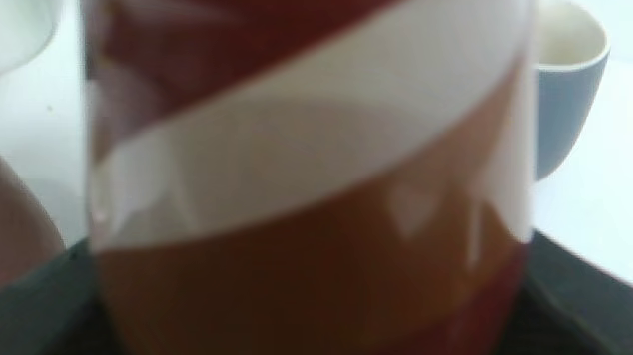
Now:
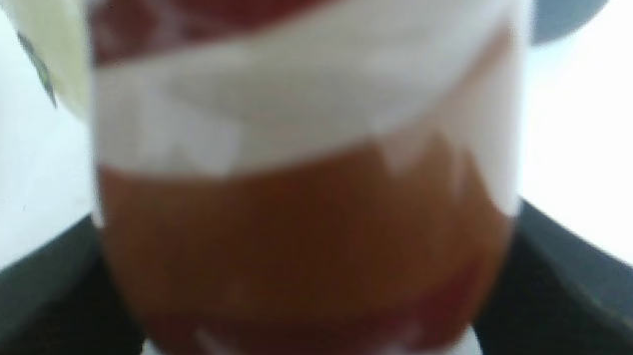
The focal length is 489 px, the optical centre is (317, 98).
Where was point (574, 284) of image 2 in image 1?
on the gripper
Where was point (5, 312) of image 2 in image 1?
on the gripper
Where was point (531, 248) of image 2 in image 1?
on the gripper
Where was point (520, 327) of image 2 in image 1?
on the gripper
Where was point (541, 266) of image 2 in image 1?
on the gripper
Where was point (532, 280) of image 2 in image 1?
on the gripper
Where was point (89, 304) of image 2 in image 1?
on the gripper
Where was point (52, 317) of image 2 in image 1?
on the gripper
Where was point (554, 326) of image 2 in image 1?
on the gripper
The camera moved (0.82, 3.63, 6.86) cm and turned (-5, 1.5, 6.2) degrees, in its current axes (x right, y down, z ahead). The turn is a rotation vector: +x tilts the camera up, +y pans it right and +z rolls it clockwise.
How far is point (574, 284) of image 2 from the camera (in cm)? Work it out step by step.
In image 1: it moves with the camera, so can't triangulate
Estimated depth: about 7.0 cm
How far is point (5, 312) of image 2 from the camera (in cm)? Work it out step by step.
In image 1: it moves with the camera, so can't triangulate
Estimated depth: about 6.4 cm
